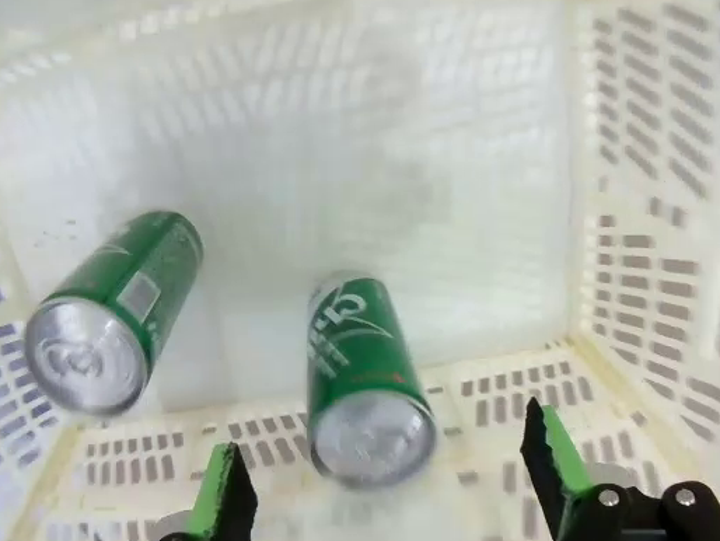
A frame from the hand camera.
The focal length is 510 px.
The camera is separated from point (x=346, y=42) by 25 cm.
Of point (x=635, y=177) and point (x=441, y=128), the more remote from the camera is point (x=441, y=128).
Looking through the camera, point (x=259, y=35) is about 25 cm away.
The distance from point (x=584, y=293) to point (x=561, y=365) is 5 cm.
